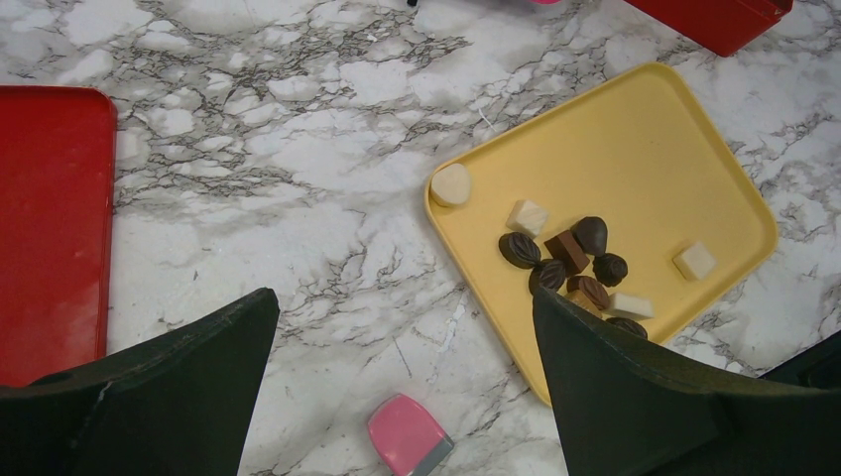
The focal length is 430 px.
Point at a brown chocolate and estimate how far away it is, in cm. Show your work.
Location: (561, 245)
Edge pixels: (556, 235), (580, 272)
Span in pixels = √((580 − 556)² + (272 − 235)²) = 44 px
Physical span ≈ 3.5 cm
Depth = focal length × physical span ÷ span in pixels = 430 × 3.5 ÷ 44 = 34.2 cm
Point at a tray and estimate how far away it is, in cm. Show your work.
Location: (623, 159)
Edge pixels: (540, 116), (671, 336)
Span in pixels = √((671 − 540)² + (336 − 116)²) = 256 px
Physical span ≈ 22.3 cm
Depth = focal length × physical span ÷ span in pixels = 430 × 22.3 ÷ 256 = 37.5 cm
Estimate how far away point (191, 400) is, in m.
0.093
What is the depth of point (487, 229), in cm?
35.2
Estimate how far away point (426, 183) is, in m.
0.338
